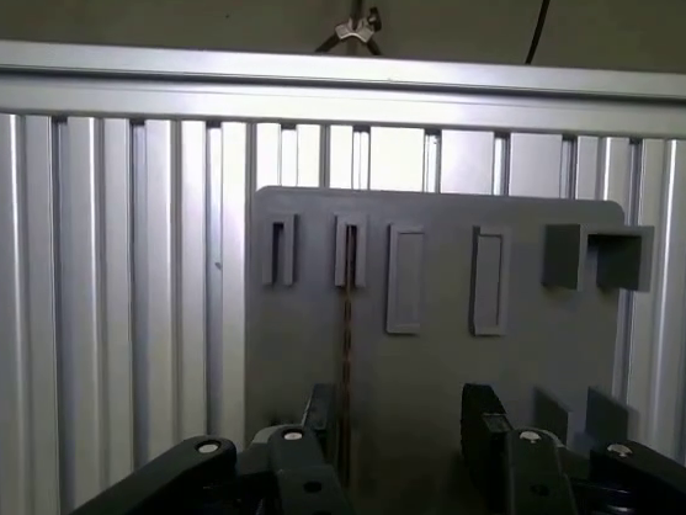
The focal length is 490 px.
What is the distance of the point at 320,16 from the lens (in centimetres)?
100.6

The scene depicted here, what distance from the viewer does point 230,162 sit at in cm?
26.4

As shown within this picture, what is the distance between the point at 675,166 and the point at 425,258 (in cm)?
15.8

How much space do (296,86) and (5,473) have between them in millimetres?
263

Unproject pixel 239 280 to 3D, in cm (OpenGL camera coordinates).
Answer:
(-5.6, -1.2, -26.7)

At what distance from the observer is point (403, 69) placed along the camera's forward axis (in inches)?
10.42

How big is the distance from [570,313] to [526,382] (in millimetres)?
46

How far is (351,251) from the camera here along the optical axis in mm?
243

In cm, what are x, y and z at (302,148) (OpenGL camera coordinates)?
(-2.2, 5.9, -26.5)

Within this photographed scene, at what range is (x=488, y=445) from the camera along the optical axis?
0.373 feet

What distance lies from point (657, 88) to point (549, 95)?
63mm

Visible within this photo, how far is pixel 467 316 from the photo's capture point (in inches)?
10.41

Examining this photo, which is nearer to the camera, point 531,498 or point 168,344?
point 531,498

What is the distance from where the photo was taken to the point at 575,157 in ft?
0.89

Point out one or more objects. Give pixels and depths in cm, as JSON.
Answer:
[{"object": "tray", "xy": [434, 386], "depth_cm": 26.6}]

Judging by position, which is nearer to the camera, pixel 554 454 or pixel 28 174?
pixel 554 454

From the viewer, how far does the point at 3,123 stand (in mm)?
259
